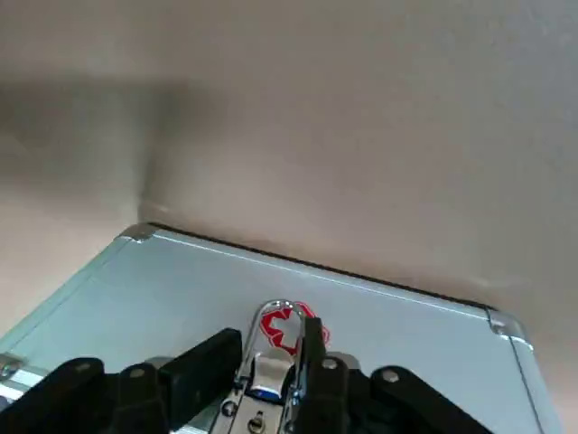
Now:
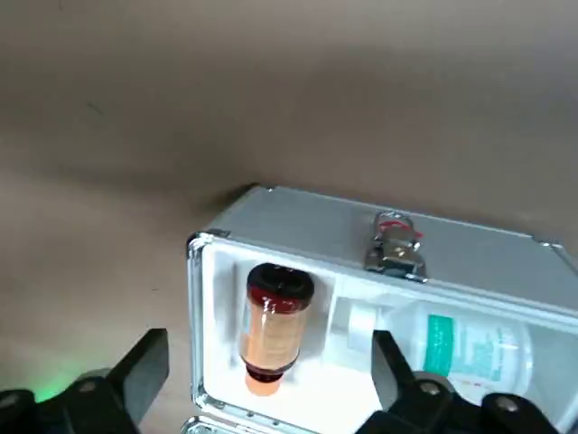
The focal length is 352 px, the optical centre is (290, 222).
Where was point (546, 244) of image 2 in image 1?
[505, 336]
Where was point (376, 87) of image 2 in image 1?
[269, 104]
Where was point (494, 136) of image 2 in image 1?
[442, 184]
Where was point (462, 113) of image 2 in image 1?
[397, 149]
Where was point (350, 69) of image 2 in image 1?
[229, 75]
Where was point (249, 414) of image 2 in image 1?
out of view
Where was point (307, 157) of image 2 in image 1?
[190, 194]
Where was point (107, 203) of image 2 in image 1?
out of view
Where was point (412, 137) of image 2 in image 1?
[326, 177]
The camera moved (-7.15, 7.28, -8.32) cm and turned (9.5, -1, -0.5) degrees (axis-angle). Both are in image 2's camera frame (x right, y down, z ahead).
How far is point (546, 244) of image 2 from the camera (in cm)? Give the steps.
Match in image 1: (505, 336)
Lens distortion: small
With the camera's turn undone = (505, 336) rotated by (-9.5, 1, 0.5) degrees = (528, 409)
Disparity in y = 409 − 244 = 165 px
Pixels from centre = 409 − 222 = 187 px
Depth = (focal length × move down − pixels from centre × move ahead) ÷ disparity = (352 × 7.28 − 187 × (-8.32)) ÷ 165 = (2562.56 − (-1555.84)) ÷ 165 = 4118.4 ÷ 165 = 25.0 cm
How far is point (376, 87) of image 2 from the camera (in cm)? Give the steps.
Match in image 1: (269, 104)
Lens distortion: small
With the camera's turn undone = (269, 104) rotated by (-9.5, 1, 0.5) degrees = (277, 166)
Disparity in x = 277 − 376 = -99 px
Pixels from centre = 277 − 290 = -13 px
Depth = (focal length × move right − pixels from centre × move ahead) ÷ disparity = (352 × (-7.15) − (-13) × (-8.32)) ÷ (-99) = (-2516.8 − 108.16) ÷ (-99) = -2624.96 ÷ (-99) = 26.5 cm
